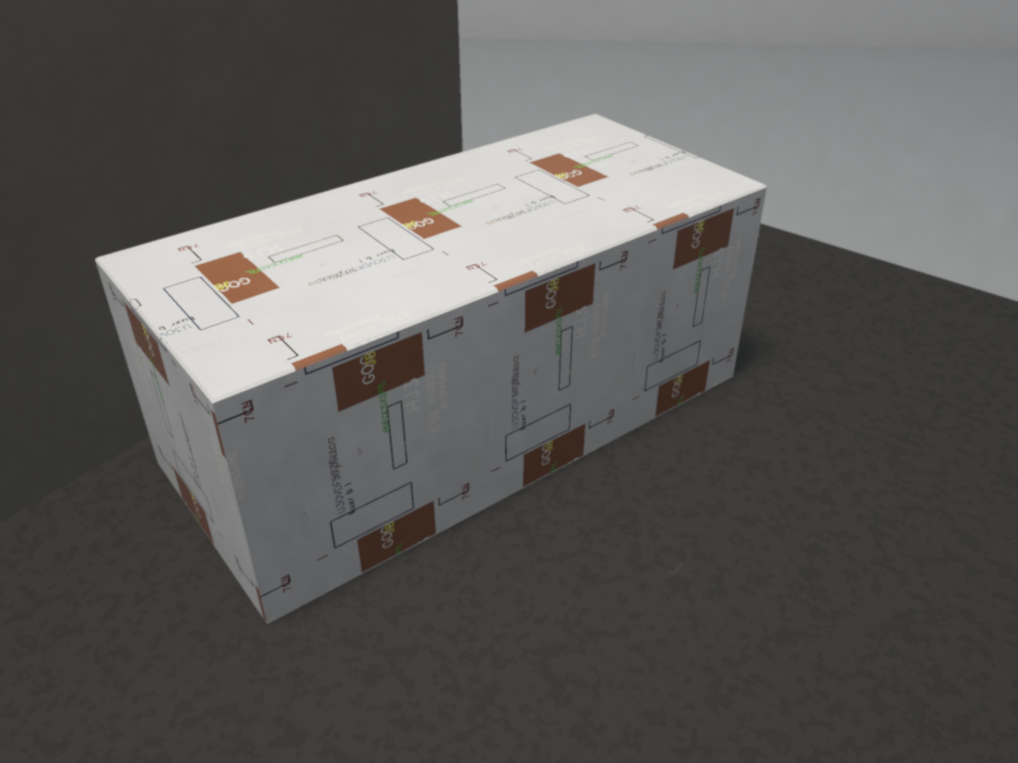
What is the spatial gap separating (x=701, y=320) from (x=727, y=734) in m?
0.169

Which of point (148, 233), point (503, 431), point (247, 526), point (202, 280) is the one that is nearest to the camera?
point (247, 526)

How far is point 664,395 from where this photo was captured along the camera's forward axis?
0.385 m

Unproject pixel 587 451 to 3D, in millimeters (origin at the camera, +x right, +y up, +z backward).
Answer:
(32, -29, -369)

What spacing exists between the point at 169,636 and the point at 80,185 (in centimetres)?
26.5

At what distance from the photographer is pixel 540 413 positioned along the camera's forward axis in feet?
1.108

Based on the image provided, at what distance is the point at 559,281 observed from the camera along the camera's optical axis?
0.309 metres

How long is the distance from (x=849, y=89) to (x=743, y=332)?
2948 mm

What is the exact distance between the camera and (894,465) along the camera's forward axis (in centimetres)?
36.5

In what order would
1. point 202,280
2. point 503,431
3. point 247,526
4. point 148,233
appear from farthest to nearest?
point 148,233 → point 503,431 → point 202,280 → point 247,526

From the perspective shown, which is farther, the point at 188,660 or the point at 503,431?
the point at 503,431

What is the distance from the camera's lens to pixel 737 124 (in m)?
2.777

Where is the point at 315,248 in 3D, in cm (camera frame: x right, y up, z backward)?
(-6.8, 4.6, -31.5)

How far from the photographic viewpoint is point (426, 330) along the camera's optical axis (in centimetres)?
28.2

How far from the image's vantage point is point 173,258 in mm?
309

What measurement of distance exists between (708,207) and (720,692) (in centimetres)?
17.5

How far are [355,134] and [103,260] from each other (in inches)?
12.22

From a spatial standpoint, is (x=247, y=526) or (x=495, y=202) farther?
(x=495, y=202)

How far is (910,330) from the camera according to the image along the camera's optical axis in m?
0.446

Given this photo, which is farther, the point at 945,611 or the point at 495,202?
the point at 495,202

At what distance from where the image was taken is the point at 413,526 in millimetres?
323

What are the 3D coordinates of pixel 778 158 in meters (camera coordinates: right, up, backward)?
(0.768, 0.635, -2.564)

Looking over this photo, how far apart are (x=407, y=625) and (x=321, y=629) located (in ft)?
0.093
